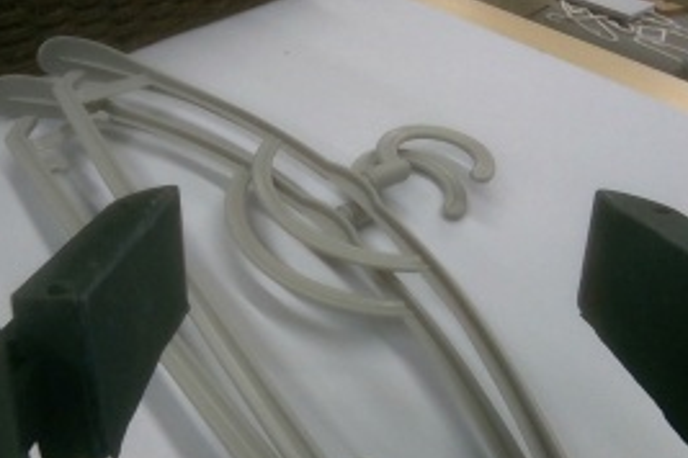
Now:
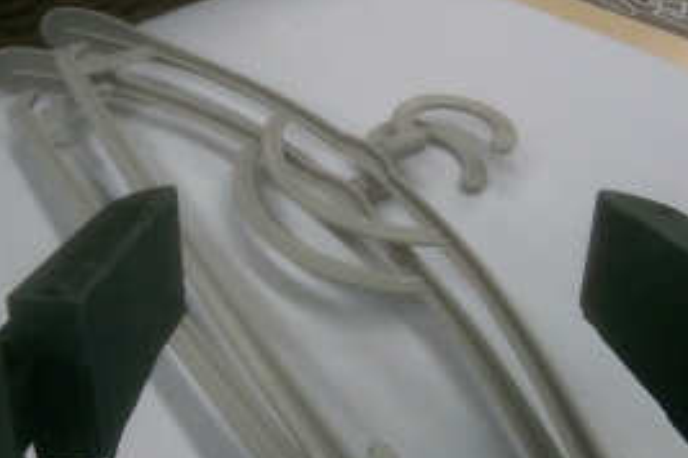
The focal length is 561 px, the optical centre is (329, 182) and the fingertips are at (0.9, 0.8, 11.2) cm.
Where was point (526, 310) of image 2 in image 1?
[502, 332]
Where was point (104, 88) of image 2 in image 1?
[100, 116]
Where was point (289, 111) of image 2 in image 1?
[278, 140]
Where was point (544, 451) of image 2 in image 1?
out of view
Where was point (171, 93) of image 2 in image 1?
[165, 122]
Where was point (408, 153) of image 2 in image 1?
[392, 181]
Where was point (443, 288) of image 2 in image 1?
[423, 312]
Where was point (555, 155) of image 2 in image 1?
[532, 184]
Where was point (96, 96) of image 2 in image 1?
[92, 123]
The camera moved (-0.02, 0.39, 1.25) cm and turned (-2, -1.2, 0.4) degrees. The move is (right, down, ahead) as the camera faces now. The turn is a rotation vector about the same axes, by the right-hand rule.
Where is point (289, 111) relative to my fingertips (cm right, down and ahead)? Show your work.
Same point in image 1: (278, 140)
Lens distortion: small
With the camera's turn undone = (278, 140) rotated by (2, 1.2, -0.4) degrees = (289, 121)
Shift in y = 121 - 111 = 10 px
Pixels from centre = 121 - 182 = -61 px
Depth = (focal length × move down - pixels from centre × move ahead) / shift = (561 × 0.39 - (-61) × 1.25) / 10 = (218.79 - (-76.25)) / 10 = 295.04 / 10 = 29.5 cm
Right of the camera = (x - centre x) × depth / focal length = (289 - 329) × 29.5 / 561 = -2.1 cm
Down from the camera = (y - centre y) × depth / focal length = (111 - 182) × 29.5 / 561 = -3.7 cm
Offset = (right, down, depth) - fingertips = (-2.1, -3.7, 29.5) - (0.9, 0.8, 11.2) = (-3.0, -4.5, 18.3) cm
If I closed now, would that point be between the fingertips? no
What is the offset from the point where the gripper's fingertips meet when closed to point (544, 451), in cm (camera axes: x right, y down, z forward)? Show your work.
Same point in image 1: out of view, so can't triangulate
Depth by eye ≈ 17.9 cm
Right of the camera = (x - centre x) × depth / focal length = (544 - 329) × 17.9 / 561 = 6.9 cm
Down from the camera = (y - centre y) × depth / focal length = (451 - 182) × 17.9 / 561 = 8.6 cm
Offset = (right, down, depth) - fingertips = (6.9, 8.6, 17.9) - (0.9, 0.8, 11.2) = (6.0, 7.8, 6.7) cm
If I closed now, would that point be between the fingertips? no
